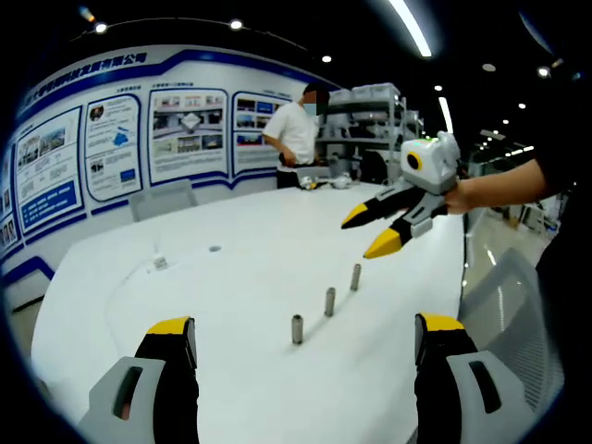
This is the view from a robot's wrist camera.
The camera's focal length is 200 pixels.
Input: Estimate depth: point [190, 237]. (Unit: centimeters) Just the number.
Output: 60
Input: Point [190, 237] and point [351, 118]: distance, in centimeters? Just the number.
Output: 358
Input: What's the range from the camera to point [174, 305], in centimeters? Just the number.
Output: 30
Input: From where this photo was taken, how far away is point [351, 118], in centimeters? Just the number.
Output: 321
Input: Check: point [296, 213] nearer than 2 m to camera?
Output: Yes
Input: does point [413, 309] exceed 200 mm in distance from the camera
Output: Yes
